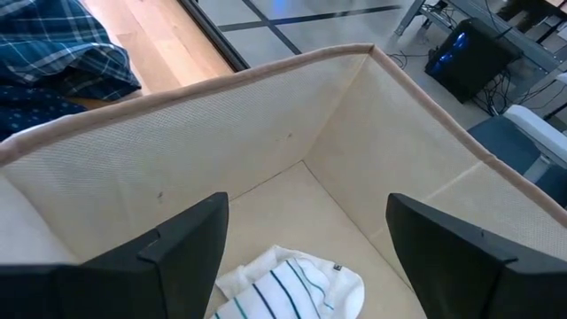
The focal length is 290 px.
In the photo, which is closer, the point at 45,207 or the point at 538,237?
the point at 45,207

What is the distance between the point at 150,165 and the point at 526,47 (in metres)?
2.878

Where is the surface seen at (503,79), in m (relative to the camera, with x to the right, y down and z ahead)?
(1.896, -0.688, 2.452)

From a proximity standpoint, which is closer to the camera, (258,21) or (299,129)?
(299,129)

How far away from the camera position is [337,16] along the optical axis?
2.643 meters

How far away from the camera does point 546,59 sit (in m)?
2.133

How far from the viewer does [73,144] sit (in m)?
0.141

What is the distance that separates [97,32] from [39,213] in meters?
0.284

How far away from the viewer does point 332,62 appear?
25.8 centimetres

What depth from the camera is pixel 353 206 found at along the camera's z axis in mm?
379

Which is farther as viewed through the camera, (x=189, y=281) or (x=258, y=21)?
(x=258, y=21)

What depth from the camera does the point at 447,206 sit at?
0.275 meters

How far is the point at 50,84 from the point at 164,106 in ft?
0.902

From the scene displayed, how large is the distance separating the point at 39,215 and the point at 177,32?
1.518 ft

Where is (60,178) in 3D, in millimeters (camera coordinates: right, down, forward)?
(-116, 10, 148)

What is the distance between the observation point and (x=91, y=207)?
184 mm

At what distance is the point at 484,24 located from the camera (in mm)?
2263

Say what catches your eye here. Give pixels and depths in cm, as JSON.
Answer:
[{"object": "white striped garment", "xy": [292, 283], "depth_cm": 27.6}]
